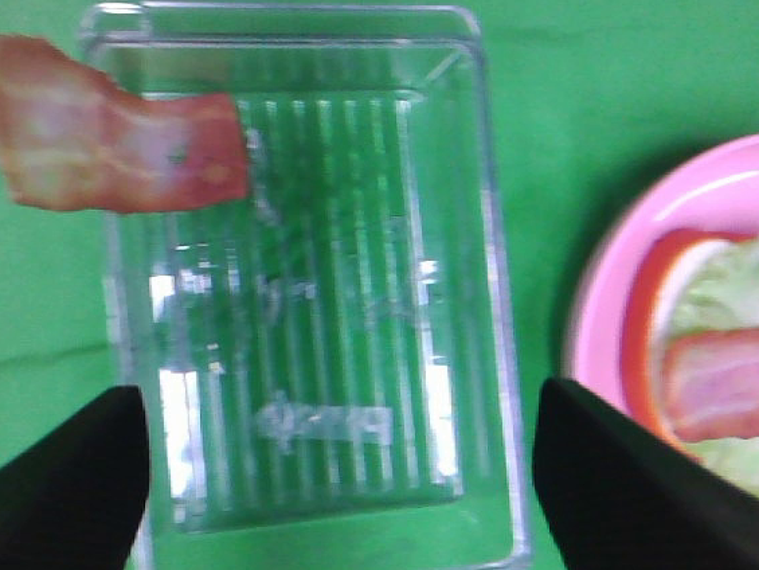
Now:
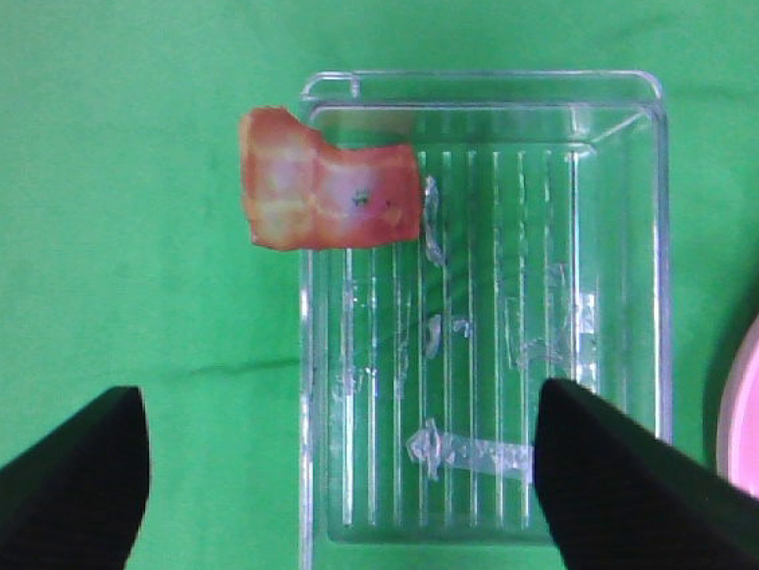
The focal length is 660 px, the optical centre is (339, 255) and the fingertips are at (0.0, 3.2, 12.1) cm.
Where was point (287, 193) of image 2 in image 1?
[61, 143]
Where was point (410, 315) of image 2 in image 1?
[246, 281]
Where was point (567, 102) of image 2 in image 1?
[384, 39]
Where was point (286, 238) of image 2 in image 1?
[65, 196]
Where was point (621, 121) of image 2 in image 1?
[442, 61]
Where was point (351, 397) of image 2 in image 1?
[187, 376]
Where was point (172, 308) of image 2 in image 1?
out of view
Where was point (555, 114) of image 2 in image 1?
[379, 58]
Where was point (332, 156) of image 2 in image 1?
[133, 105]
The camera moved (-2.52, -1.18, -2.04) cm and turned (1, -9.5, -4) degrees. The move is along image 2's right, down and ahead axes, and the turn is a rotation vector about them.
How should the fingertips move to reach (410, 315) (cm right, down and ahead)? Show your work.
Match in image 1: (246, 281)
Lens distortion: small
With the camera's turn undone = (246, 281) rotated by (-1, 9.5, 4) degrees = (354, 290)
Parallax in x = 354 − 410 = -56 px
Pixels from centre = 354 − 339 = 15 px
Depth = (focal length × move right − pixels from centre × move ahead) ÷ parallax = (660 × (-2.52) − 15 × (-2.04)) ÷ (-56) = (-1663.2 − (-30.6)) ÷ (-56) = -1632.6 ÷ (-56) = 29.2 cm
Right of the camera = (x − centre x) × depth ÷ focal length = (410 − 339) × 29.2 ÷ 660 = 3.1 cm
Down from the camera = (y − centre y) × depth ÷ focal length = (315 − 255) × 29.2 ÷ 660 = 2.7 cm
Offset = (right, down, depth) − fingertips = (3.1, 2.7, 29.2) − (0.0, 3.2, 12.1) = (3.1, -0.5, 17.1) cm
Would the fingertips close on that exact spot? no
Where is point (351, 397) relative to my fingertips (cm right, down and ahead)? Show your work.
Match in image 1: (187, 376)
Lens distortion: small
With the camera's turn undone = (187, 376) rotated by (-1, 9.5, 4) degrees = (290, 378)
Parallax in x = 290 − 351 = -61 px
Pixels from centre = 290 − 339 = -49 px
Depth = (focal length × move right − pixels from centre × move ahead) ÷ parallax = (660 × (-2.52) − (-49) × (-2.04)) ÷ (-61) = (-1663.2 − 99.96) ÷ (-61) = -1763.16 ÷ (-61) = 28.9 cm
Right of the camera = (x − centre x) × depth ÷ focal length = (351 − 339) × 28.9 ÷ 660 = 0.5 cm
Down from the camera = (y − centre y) × depth ÷ focal length = (397 − 255) × 28.9 ÷ 660 = 6.2 cm
Offset = (right, down, depth) − fingertips = (0.5, 6.2, 28.9) − (0.0, 3.2, 12.1) = (0.5, 3.0, 16.8) cm
Would the fingertips close on that exact spot? no
